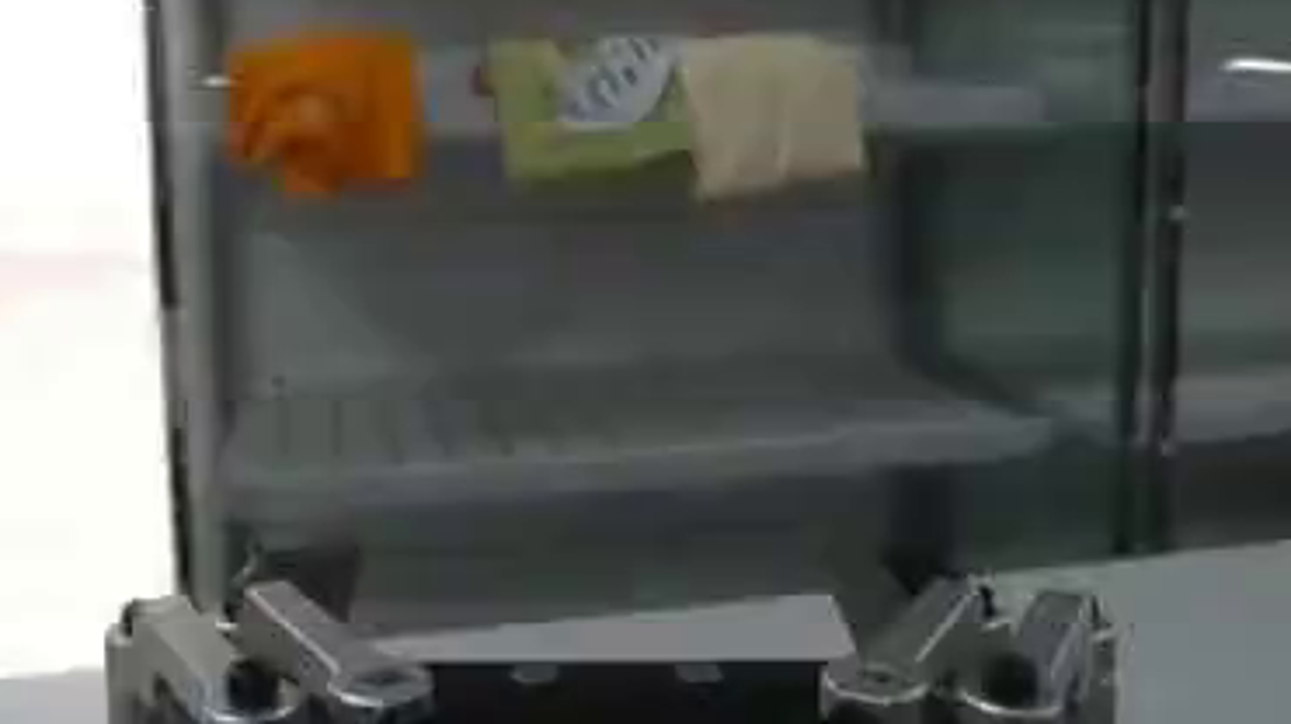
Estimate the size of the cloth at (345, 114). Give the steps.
Physical size ≈ 17.8 cm
Endpoints: (231, 114), (419, 114)
Apparent size = 419 - 231 = 188 px
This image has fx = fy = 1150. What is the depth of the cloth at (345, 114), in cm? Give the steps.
Distance = focal length · physical size / apparent size = 1150 · 17.8 / 188 = 108.9 cm
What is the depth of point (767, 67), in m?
1.187
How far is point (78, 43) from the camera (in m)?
1.623
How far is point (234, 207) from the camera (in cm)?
145.8
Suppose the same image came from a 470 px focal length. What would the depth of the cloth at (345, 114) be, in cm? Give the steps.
Distance = focal length · physical size / apparent size = 470 · 17.8 / 188 = 44.5 cm
